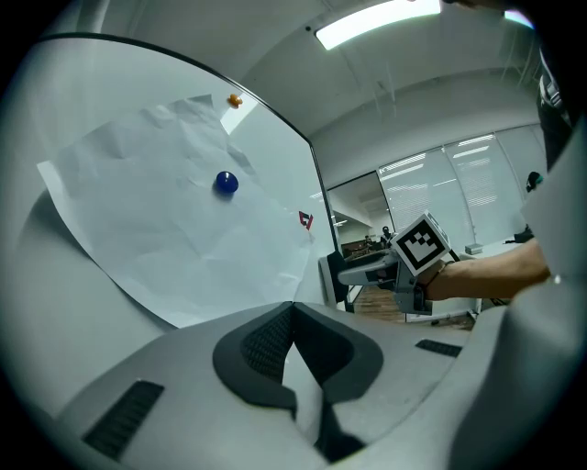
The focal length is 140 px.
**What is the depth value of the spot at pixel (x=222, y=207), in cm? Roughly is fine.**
15 cm

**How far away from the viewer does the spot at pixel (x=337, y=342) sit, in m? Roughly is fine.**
0.06 m

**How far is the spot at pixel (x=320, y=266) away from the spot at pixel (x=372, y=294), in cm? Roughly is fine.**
365 cm

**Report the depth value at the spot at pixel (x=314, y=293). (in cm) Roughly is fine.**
26 cm

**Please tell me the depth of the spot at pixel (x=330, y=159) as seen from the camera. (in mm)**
2338 mm

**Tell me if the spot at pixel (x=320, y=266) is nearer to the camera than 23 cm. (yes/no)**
no

